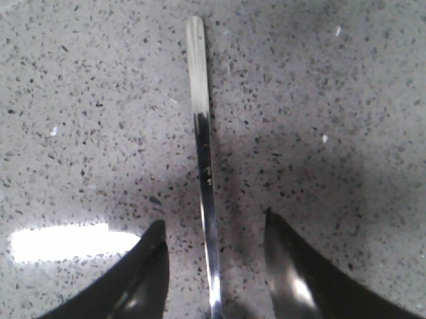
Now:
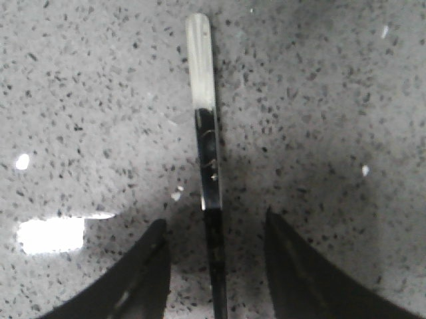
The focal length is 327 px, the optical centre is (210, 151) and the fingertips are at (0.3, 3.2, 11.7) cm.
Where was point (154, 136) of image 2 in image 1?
[159, 111]
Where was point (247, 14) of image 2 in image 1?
[232, 17]
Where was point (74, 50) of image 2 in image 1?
[97, 43]
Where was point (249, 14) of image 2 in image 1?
[233, 17]
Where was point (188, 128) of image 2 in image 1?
[185, 105]
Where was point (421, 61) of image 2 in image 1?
[366, 53]
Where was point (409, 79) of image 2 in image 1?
[357, 67]
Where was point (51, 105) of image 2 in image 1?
[78, 86]
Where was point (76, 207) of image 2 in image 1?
[97, 167]
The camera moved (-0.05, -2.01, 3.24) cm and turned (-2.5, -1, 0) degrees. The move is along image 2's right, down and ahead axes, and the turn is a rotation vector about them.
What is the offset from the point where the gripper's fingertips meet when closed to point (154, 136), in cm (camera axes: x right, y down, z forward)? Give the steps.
In image 1: (159, 111)
Lens distortion: small
With the camera's turn undone = (159, 111) rotated by (2.5, 1, 0) degrees = (165, 97)
Shift in y = 97 - 136 = -39 px
Pixels from centre = 97 - 151 = -54 px
Depth = (focal length × move down - pixels from centre × move ahead) / shift = (327 × (-2.01) - (-54) × 3.24) / (-39) = (-657.27 - (-174.96)) / (-39) = -482.31 / (-39) = 12.4 cm
Right of the camera = (x - centre x) × depth / focal length = (154 - 210) × 12.4 / 327 = -2.1 cm
Down from the camera = (y - centre y) × depth / focal length = (136 - 151) × 12.4 / 327 = -0.6 cm
From the fingertips = (right, down, depth) - fingertips = (-2.1, -0.6, 12.4) - (0.3, 3.2, 11.7) = (-2.4, -3.8, 0.7) cm
If I closed now, would that point be between the fingertips? no
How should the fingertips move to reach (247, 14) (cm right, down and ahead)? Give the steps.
In image 1: (232, 17)
Lens distortion: small
With the camera's turn undone = (232, 17) rotated by (2.5, 1, 0) degrees = (238, 0)
Shift in y = 0 - 14 = -14 px
Pixels from centre = 0 - 151 = -151 px
Depth = (focal length × move down - pixels from centre × move ahead) / shift = (327 × (-2.01) - (-151) × 3.24) / (-14) = (-657.27 - (-489.24)) / (-14) = -168.03 / (-14) = 12.0 cm
Right of the camera = (x - centre x) × depth / focal length = (247 - 210) × 12.0 / 327 = 1.4 cm
Down from the camera = (y - centre y) × depth / focal length = (14 - 151) × 12.0 / 327 = -5.0 cm
From the fingertips = (right, down, depth) - fingertips = (1.4, -5.0, 12.0) - (0.3, 3.2, 11.7) = (1.1, -8.2, 0.3) cm
If I closed now, would that point be between the fingertips? no
